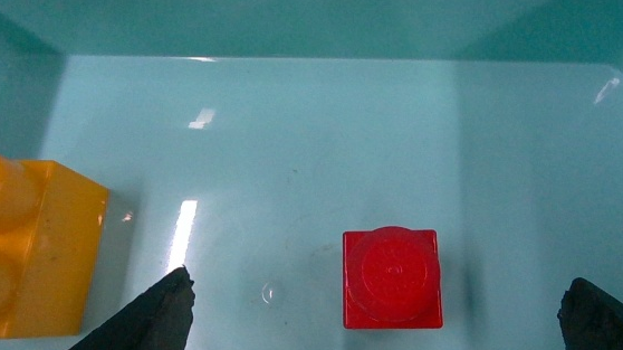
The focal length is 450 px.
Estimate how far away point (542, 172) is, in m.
0.20
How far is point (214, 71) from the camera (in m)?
0.22
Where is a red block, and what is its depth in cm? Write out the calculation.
Position in the image: (392, 270)
Edges: (344, 278), (439, 276)
Size in pixels = sqrt((439 - 344)**2 + (278 - 276)**2) = 95 px
Real size ~ 2.8 cm
Distance from the camera = focal length * real size / size in pixels = 450 * 2.8 / 95 = 13.3 cm
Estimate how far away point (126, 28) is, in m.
0.20
